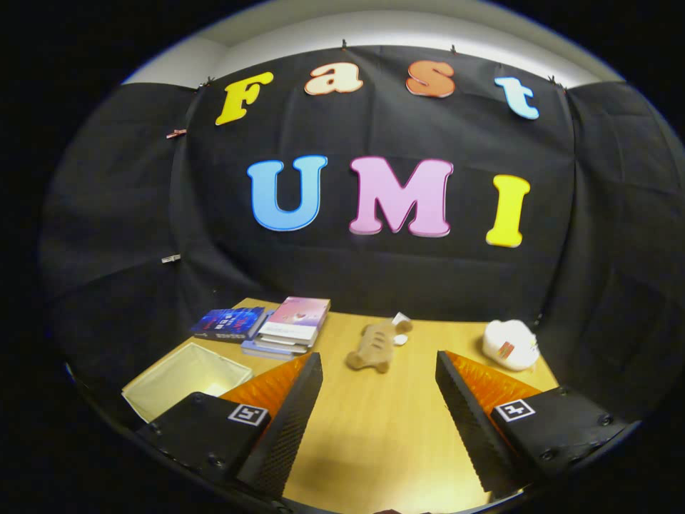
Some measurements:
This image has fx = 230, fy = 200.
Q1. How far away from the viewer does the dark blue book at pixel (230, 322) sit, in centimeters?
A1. 68.0 centimeters.

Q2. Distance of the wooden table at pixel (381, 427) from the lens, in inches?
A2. 13.4 inches.

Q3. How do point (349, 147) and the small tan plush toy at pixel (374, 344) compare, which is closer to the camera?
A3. The small tan plush toy at pixel (374, 344).

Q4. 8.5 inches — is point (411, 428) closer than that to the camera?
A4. No.

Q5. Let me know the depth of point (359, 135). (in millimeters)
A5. 705 millimeters.

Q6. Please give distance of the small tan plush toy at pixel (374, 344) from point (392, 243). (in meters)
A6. 0.395 meters.

